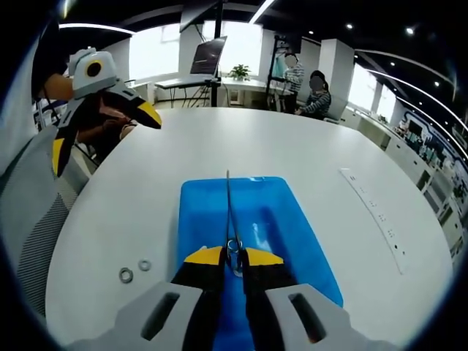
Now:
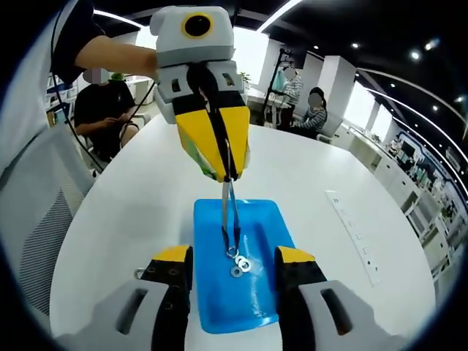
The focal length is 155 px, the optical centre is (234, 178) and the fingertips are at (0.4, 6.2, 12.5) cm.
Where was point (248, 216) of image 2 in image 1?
[256, 196]
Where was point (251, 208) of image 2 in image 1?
[259, 186]
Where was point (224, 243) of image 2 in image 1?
[226, 233]
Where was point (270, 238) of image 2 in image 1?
[282, 222]
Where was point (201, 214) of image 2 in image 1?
[194, 198]
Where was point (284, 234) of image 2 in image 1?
[297, 214]
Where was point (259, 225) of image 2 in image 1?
[268, 206]
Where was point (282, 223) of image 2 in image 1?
[294, 200]
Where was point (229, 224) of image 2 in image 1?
[234, 207]
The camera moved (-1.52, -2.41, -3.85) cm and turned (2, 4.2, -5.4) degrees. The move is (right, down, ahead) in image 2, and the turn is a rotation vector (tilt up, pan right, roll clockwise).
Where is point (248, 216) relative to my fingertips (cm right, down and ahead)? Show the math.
Same point in image 1: (256, 196)
Lens distortion: too large to triangulate
Depth: about 23.8 cm
Right of the camera: about 2.2 cm
Down from the camera: about 6.1 cm
From the fingertips = (right, down, depth) - fingertips = (2.2, 6.1, 23.8) - (0.4, 6.2, 12.5) = (1.8, -0.1, 11.3) cm
Between the fingers? no
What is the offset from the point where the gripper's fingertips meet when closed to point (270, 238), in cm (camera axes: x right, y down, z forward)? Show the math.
Same point in image 1: (282, 222)
Lens distortion: small
Without the rotation = (282, 222) rotated by (-2, -4.2, 5.4) degrees = (266, 231)
Parallax in y = 231 - 238 = -7 px, too small to triangulate
Depth: about 22.0 cm
Right of the camera: about 5.5 cm
Down from the camera: about 9.3 cm
From the fingertips = (right, down, depth) - fingertips = (5.5, 9.3, 22.0) - (0.4, 6.2, 12.5) = (5.1, 3.1, 9.5) cm
Between the fingers? no
